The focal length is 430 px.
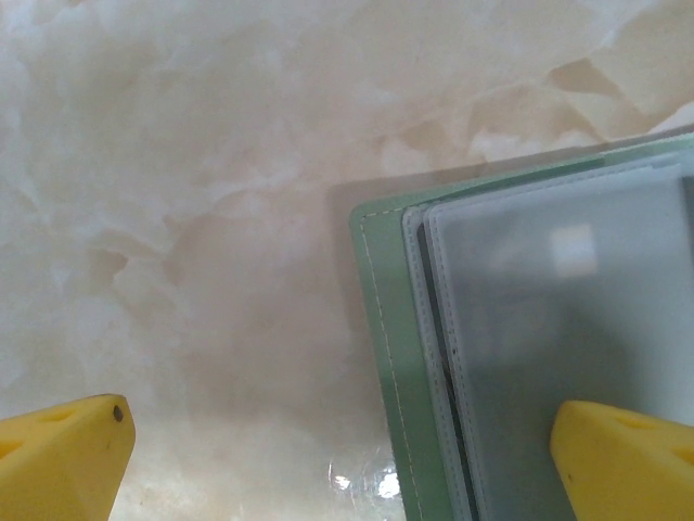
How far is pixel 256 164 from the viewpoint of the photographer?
115mm

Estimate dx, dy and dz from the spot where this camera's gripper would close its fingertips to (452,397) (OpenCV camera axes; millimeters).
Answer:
(25, -3, 5)

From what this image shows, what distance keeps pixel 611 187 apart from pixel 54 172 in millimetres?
150

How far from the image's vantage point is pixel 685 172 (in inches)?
3.47

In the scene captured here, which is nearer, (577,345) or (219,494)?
(577,345)

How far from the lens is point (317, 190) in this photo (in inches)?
4.38

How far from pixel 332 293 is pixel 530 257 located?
4.8 centimetres

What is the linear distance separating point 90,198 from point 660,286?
149 millimetres

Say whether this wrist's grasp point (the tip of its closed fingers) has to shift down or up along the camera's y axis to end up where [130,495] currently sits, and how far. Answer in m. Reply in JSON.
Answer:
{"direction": "down", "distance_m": 0.035}

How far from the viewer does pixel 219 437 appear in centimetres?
12.0

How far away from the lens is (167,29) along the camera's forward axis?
0.119 meters

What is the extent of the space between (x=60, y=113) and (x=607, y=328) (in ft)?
0.521

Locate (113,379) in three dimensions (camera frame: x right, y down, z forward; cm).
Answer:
(-6.8, 3.4, 12.7)

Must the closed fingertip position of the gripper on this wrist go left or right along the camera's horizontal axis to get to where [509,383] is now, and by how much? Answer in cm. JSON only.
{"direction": "right", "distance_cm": 3.8}

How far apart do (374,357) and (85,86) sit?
0.115m

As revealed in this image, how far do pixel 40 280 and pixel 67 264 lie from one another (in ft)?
0.038

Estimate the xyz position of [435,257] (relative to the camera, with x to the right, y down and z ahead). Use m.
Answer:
(0.021, -0.001, 0.096)

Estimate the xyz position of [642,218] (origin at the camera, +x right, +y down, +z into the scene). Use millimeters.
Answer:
(64, -10, 89)

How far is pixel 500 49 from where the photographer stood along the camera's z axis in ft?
0.330

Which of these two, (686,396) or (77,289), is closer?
(686,396)

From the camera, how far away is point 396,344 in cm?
9.9

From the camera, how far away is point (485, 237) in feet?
0.309

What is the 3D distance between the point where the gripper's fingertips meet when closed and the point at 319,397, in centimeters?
2.0

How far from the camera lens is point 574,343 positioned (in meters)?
0.093
